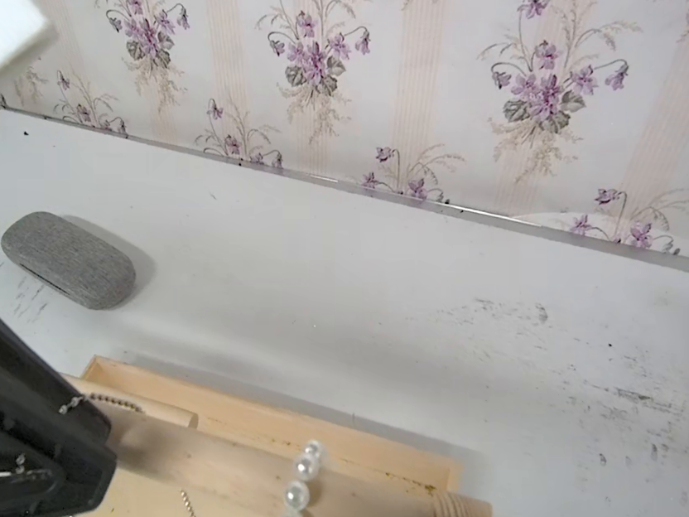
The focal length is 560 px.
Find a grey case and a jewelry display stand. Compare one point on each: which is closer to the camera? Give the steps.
Grey case: at (59, 252), depth: about 55.2 cm
Jewelry display stand: at (208, 442), depth: about 18.0 cm
Compare the depths: 18.0 < 55.2
Closer to the camera: jewelry display stand
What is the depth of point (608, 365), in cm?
47.1
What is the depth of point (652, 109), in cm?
50.1
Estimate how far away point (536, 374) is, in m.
0.470
